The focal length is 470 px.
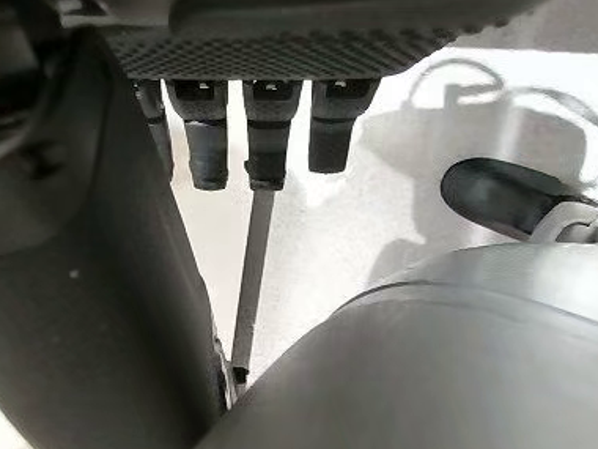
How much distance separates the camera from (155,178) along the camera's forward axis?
0.059 metres

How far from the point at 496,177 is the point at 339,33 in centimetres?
56.8

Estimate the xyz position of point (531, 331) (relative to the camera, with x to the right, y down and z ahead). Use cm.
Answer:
(5.3, 2.5, 11.8)

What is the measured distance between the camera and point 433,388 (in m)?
0.083

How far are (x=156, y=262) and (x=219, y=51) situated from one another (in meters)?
0.037

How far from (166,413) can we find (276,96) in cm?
10.3

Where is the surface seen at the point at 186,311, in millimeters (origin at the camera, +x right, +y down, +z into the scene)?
(-16, 12, 66)

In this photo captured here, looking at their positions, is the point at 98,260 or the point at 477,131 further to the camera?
the point at 477,131

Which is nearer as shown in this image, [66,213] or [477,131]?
[66,213]

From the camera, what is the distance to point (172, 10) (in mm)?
59

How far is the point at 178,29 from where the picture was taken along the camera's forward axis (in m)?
0.063

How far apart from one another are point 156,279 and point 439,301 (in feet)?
0.257

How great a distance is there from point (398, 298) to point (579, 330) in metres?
0.051

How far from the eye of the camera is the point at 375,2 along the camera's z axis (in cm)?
6.3

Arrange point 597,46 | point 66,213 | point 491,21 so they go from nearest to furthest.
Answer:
point 66,213 → point 491,21 → point 597,46

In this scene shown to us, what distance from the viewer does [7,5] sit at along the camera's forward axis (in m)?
0.046

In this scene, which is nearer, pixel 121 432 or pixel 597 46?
pixel 121 432

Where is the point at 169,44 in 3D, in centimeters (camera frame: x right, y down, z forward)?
(-1.9, -2.6, 7.1)

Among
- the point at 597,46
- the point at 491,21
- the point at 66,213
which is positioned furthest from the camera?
the point at 597,46

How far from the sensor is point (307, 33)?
0.071m

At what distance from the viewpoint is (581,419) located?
8.8 centimetres

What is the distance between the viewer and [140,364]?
6.1 cm
